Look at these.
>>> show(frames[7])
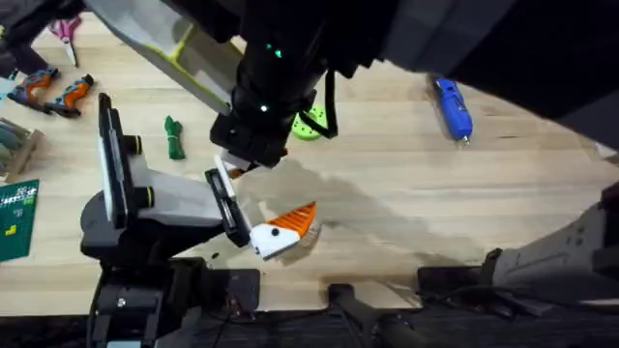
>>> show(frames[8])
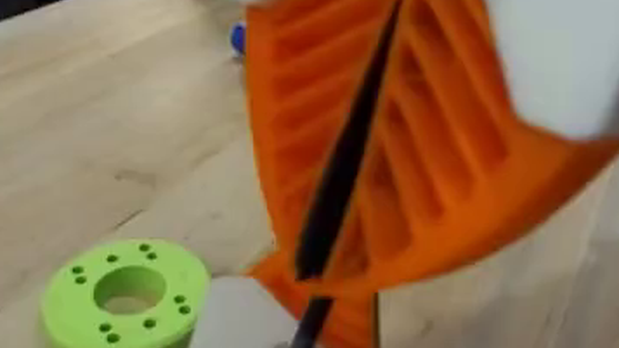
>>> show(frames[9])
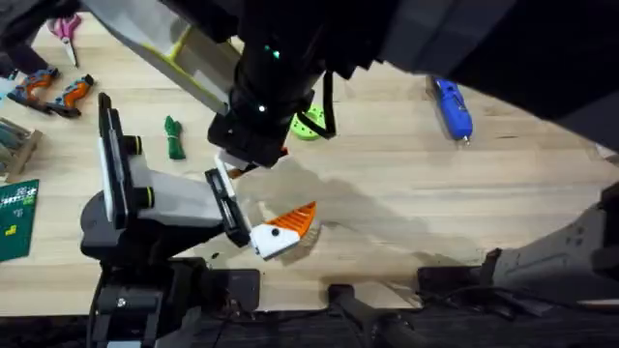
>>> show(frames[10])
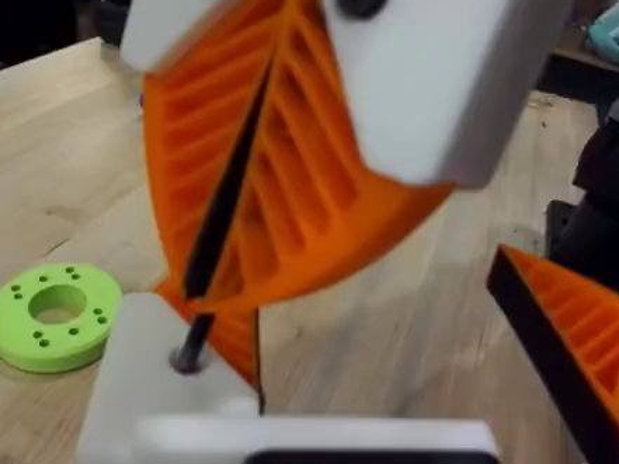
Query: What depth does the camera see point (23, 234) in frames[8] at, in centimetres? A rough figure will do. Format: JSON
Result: {"result_cm": 42}
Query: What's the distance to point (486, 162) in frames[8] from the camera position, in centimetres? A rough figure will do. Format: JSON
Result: {"result_cm": 11}
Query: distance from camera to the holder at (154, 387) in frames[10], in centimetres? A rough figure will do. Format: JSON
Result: {"result_cm": 11}
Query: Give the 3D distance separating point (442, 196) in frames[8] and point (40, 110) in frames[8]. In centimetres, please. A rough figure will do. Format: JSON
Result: {"result_cm": 50}
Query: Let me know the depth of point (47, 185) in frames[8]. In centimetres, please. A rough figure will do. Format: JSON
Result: {"result_cm": 47}
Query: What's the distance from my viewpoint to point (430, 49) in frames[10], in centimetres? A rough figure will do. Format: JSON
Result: {"result_cm": 9}
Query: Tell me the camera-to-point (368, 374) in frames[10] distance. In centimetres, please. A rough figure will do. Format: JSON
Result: {"result_cm": 36}
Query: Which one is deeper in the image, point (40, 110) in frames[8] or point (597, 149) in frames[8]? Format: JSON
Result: {"result": "point (40, 110) in frames[8]"}
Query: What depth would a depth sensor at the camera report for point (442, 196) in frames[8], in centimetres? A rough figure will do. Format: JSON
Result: {"result_cm": 12}
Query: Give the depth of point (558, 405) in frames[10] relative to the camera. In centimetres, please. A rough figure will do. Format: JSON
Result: {"result_cm": 13}
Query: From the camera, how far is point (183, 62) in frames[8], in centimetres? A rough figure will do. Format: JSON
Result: {"result_cm": 63}
